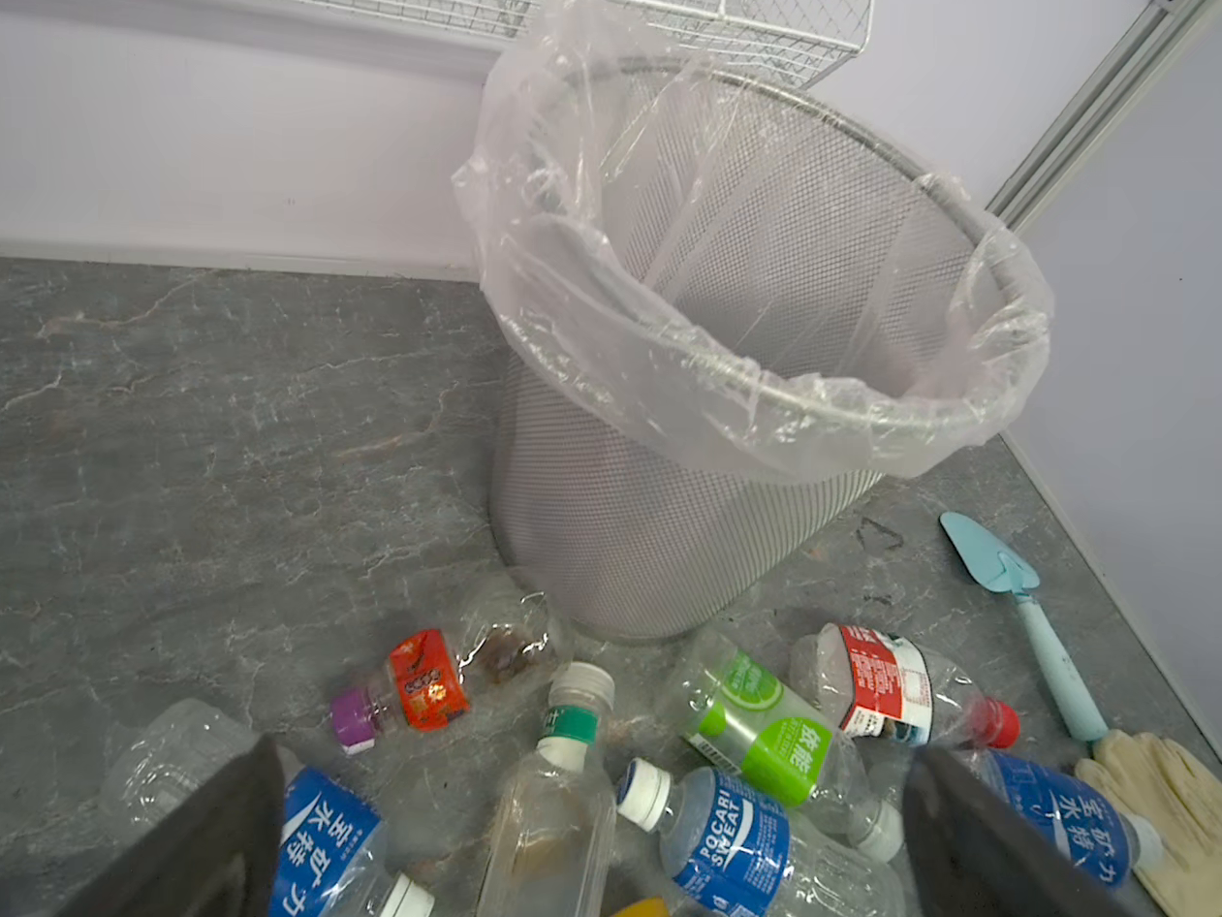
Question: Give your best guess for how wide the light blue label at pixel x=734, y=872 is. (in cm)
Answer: around 5.0 centimeters

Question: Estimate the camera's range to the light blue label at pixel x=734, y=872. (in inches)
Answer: around 13.9 inches

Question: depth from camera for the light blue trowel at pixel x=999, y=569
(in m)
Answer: around 0.580 meters

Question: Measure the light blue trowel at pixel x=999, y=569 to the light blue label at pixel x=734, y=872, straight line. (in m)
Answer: around 0.383 meters

